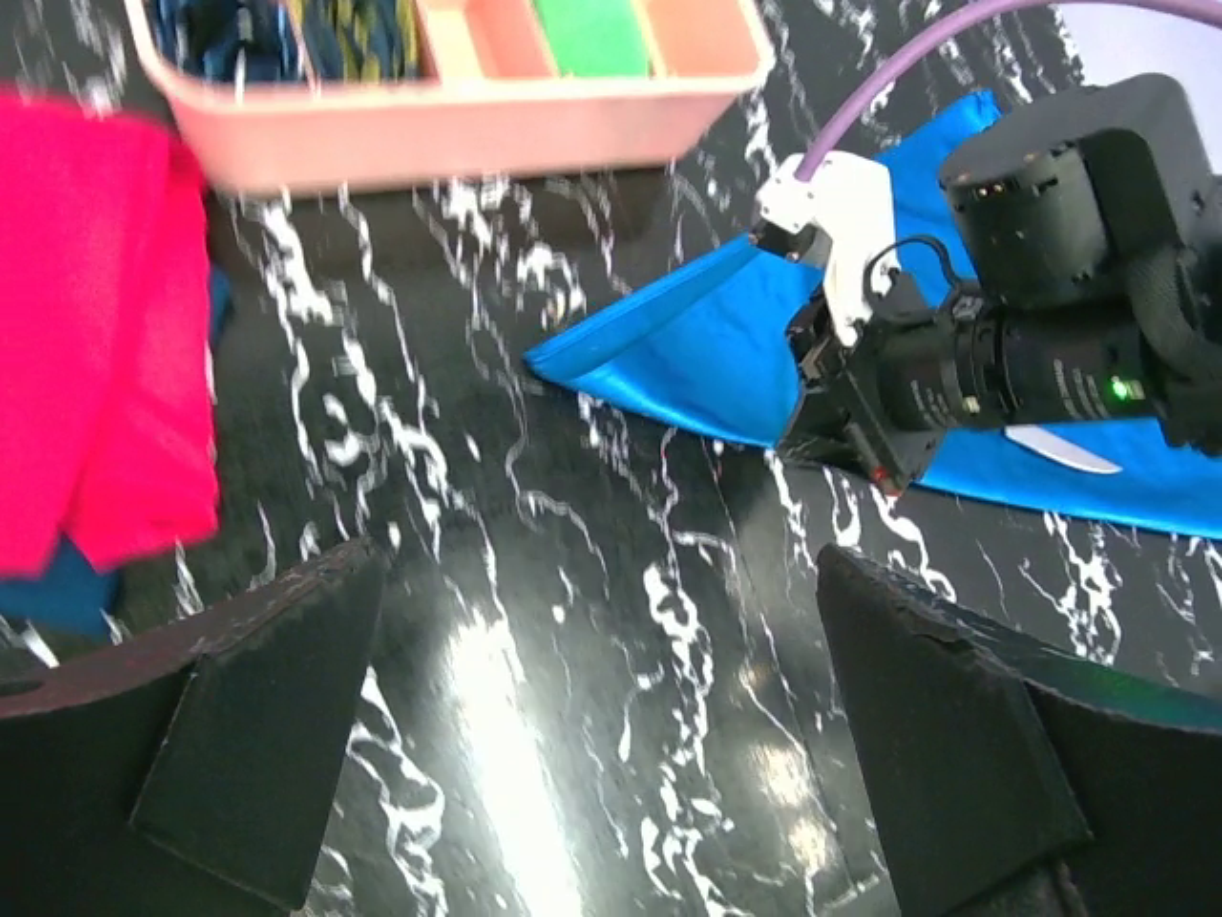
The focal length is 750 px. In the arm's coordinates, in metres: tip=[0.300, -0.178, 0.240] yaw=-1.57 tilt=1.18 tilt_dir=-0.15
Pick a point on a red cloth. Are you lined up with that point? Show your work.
Red cloth: pixel (107, 469)
Spot straight below the gripper: (435, 630)
Error right in the picture ≈ -0.141 m
Error up in the picture ≈ 0.057 m
Picture right, in the arm's axes = (cos(yaw), sin(yaw)) = (cos(-1.57), sin(-1.57)) = (0.001, -1.000)
Picture up, in the arm's axes = (-sin(yaw), cos(yaw)) = (1.000, 0.001)
Move = error right × picture right + error up × picture up = -0.141 × (0.001, -1.000) + 0.057 × (1.000, 0.001) = (0.057, 0.141) m
Target = tip + move = (0.300, -0.178) + (0.057, 0.141) = (0.357, -0.037) m
Length of the move = √(0.057² + 0.141²) = 0.152 m
Lined up (within 0.02 m)? 0.152 ≥ 0.02, so no
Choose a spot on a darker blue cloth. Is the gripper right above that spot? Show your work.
Darker blue cloth: pixel (690, 354)
Spot straight below the gripper: (435, 630)
Error right in the picture ≈ 0.131 m
Error up in the picture ≈ 0.161 m
Picture right, in the arm's axes = (cos(yaw), sin(yaw)) = (cos(-1.57), sin(-1.57)) = (0.001, -1.000)
Picture up, in the arm's axes = (-sin(yaw), cos(yaw)) = (1.000, 0.001)
Move = error right × picture right + error up × picture up = 0.131 × (0.001, -1.000) + 0.161 × (1.000, 0.001) = (0.161, -0.131) m
Target = tip + move = (0.300, -0.178) + (0.161, -0.131) = (0.461, -0.309) m
Length of the move = √(0.161² + (-0.131)²) = 0.208 m
Lined up (within 0.02 m)? 0.208 ≥ 0.02, so no
